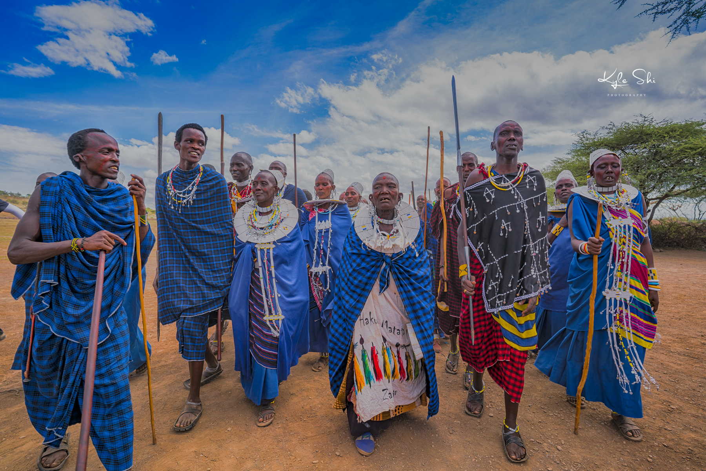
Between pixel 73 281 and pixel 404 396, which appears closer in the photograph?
pixel 73 281

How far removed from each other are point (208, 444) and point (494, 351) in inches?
106

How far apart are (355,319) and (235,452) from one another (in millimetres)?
1521

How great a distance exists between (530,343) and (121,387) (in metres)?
3.23

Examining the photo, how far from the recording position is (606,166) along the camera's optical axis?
10.6ft

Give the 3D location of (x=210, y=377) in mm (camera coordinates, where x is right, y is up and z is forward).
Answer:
(-1744, -1737, 3930)

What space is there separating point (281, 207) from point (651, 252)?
12.7 ft

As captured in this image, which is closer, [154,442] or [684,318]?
[154,442]

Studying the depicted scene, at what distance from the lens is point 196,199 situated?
10.9ft

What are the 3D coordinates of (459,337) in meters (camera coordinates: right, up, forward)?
(1.09, -1.05, 3.32)

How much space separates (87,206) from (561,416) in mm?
4633

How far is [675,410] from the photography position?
3287 millimetres

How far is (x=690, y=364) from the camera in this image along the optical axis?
4250mm

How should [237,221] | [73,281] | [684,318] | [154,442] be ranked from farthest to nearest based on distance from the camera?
[684,318]
[237,221]
[154,442]
[73,281]

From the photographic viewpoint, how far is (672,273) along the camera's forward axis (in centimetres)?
1068

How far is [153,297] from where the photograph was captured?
7809mm

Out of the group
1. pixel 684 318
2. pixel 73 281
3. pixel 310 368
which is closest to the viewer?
pixel 73 281

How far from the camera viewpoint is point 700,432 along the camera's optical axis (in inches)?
117

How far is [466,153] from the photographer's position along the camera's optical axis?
5680 mm

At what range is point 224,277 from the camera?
338cm

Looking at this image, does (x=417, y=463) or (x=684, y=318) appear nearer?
(x=417, y=463)

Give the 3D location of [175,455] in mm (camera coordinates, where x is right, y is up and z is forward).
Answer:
(-1488, -1841, 2699)

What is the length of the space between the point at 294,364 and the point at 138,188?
2.26 m
